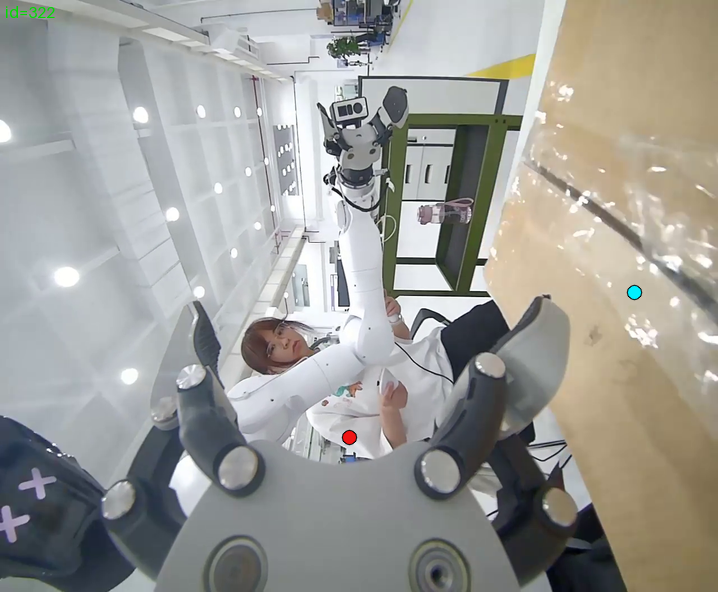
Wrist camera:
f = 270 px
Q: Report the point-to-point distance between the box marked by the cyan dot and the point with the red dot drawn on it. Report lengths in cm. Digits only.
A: 79.9
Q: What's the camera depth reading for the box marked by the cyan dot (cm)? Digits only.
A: 10.8
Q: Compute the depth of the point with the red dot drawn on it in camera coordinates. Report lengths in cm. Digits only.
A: 76.3
